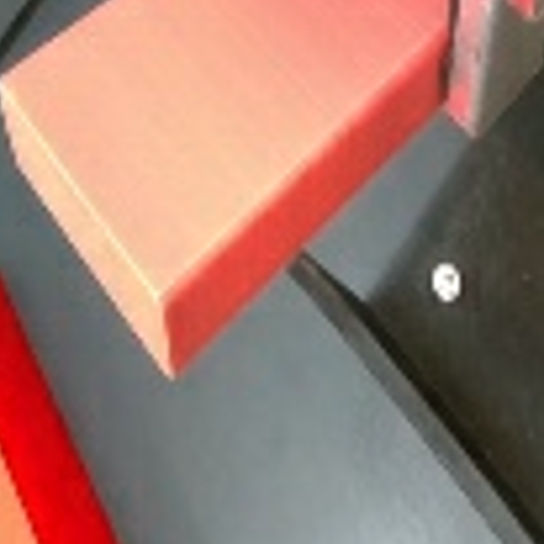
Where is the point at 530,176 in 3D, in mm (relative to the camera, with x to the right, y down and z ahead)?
(96, -26, 299)

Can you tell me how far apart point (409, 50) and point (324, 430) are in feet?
0.67

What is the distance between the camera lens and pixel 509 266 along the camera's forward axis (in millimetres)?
297

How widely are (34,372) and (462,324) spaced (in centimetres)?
18.8

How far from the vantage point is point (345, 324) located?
0.26 m

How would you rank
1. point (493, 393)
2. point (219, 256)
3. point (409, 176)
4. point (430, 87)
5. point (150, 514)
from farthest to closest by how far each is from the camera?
point (150, 514) > point (409, 176) > point (493, 393) > point (430, 87) > point (219, 256)

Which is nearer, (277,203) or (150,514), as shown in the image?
(277,203)

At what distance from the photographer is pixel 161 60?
0.13 m

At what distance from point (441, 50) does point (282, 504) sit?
8.43 inches

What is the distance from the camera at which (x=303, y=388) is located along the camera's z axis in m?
0.33

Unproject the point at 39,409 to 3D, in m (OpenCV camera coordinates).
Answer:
(-0.096, 0.042, 0.359)

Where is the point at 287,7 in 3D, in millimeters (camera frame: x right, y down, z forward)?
(3, -33, 135)

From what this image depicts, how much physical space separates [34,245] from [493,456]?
22.1cm

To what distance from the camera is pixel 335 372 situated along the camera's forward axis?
32.5 centimetres

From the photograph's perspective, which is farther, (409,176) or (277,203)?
(409,176)

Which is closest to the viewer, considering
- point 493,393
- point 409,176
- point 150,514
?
point 493,393

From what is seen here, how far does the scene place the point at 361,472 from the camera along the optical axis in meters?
0.32

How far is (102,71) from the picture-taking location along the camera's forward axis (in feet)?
0.42

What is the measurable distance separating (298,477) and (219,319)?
0.681 feet

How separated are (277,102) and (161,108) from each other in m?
0.02

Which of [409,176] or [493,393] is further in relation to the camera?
[409,176]

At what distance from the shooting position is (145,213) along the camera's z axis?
0.383 feet

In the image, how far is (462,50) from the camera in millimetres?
130
